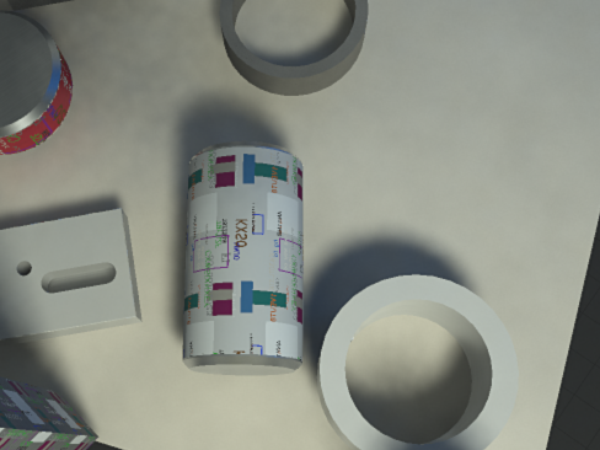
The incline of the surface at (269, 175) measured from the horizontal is 27°.
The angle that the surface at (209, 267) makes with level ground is 30°.
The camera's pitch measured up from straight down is 16°.
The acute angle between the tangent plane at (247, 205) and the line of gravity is 84°.
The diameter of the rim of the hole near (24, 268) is 0.01 metres.
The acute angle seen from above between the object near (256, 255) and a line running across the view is 90°.
